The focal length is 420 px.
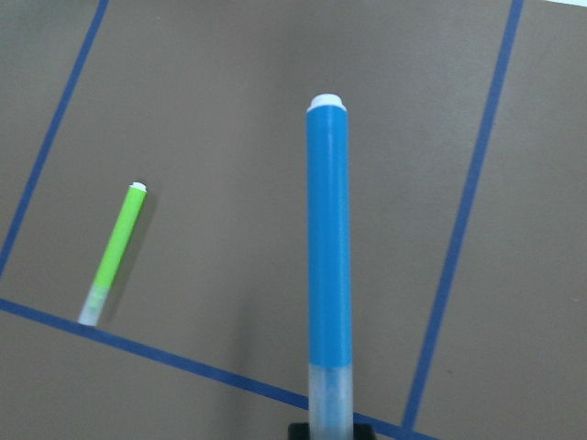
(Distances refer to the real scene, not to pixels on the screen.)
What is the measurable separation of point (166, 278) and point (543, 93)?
1.226 feet

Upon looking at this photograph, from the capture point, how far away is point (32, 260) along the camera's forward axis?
0.397 m

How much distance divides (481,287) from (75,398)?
1.183 feet

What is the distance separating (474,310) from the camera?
13.65 inches

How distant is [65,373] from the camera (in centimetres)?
37.3

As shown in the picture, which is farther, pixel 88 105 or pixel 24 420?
pixel 88 105

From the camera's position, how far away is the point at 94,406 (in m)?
0.365

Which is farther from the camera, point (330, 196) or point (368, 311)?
point (368, 311)

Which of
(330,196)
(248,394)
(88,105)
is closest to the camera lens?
(330,196)

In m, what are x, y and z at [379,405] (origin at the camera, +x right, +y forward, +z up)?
(0.069, 0.341, -0.151)

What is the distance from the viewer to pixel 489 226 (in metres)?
0.358

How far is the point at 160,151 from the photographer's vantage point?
0.404 m

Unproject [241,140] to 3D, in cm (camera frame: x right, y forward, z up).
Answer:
(-4.9, 39.7, 7.3)

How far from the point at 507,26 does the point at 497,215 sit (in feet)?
0.587

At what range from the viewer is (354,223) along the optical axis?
37.1 centimetres

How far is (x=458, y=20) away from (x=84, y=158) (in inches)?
14.94

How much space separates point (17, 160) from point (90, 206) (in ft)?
0.313

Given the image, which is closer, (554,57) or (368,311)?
(368,311)

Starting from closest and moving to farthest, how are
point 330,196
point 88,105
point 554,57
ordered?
point 330,196
point 554,57
point 88,105

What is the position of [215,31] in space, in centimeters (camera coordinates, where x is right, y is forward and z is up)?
(-7.8, 42.3, 18.7)

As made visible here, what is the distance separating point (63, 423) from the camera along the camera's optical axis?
365 millimetres

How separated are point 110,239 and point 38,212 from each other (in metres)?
0.081

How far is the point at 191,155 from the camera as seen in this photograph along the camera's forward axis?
1.313 ft
